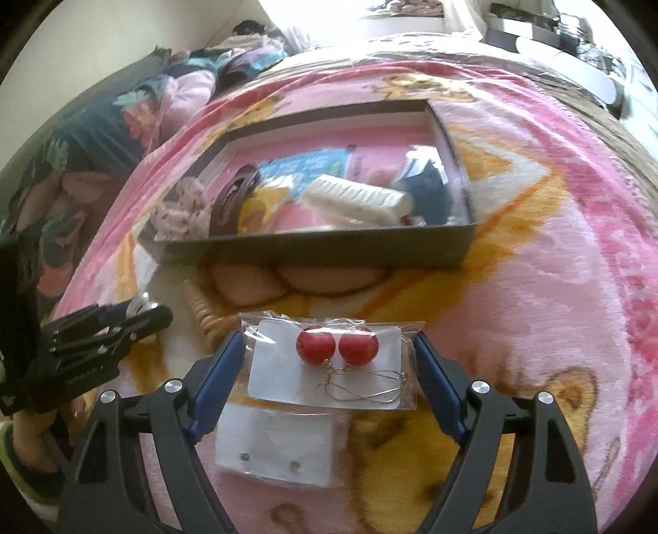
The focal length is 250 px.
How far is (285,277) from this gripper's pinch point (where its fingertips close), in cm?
7.2

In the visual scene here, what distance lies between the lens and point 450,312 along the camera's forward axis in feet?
0.45

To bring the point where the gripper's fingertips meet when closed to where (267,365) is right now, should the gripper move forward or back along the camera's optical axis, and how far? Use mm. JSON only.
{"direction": "back", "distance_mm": 18}

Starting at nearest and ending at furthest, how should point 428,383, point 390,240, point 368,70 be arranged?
point 428,383 < point 390,240 < point 368,70

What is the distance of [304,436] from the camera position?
105mm

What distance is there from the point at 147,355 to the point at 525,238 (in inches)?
12.64

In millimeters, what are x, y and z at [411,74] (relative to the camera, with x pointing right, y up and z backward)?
(186, 429, -407)

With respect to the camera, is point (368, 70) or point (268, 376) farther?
point (368, 70)

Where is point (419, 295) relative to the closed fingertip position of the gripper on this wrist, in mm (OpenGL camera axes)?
(57, 20, -21)

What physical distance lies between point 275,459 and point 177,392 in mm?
69

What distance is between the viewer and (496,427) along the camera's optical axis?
0.160 ft

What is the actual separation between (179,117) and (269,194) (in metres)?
0.71

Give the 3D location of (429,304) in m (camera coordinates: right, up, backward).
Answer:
(0.063, -0.021, -0.145)

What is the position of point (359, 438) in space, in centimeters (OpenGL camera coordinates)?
(1.7, -8.7, -10.9)

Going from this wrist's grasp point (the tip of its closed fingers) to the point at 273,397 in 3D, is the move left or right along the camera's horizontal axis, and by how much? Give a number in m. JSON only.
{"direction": "left", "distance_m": 0.025}

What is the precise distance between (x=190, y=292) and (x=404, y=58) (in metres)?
0.74

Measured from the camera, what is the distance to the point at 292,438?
0.342ft

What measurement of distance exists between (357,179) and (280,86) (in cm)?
52.8

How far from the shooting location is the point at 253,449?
0.10 m

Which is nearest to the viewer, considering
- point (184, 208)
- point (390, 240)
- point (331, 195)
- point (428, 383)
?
point (428, 383)

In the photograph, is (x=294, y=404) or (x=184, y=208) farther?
(x=184, y=208)

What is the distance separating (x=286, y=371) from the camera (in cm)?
10.8

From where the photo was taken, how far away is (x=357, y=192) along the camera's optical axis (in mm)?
158

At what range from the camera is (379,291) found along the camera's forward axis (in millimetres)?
160

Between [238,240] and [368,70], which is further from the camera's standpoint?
[368,70]

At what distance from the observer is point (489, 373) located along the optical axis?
0.11 metres

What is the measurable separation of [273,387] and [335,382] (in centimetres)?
2.9
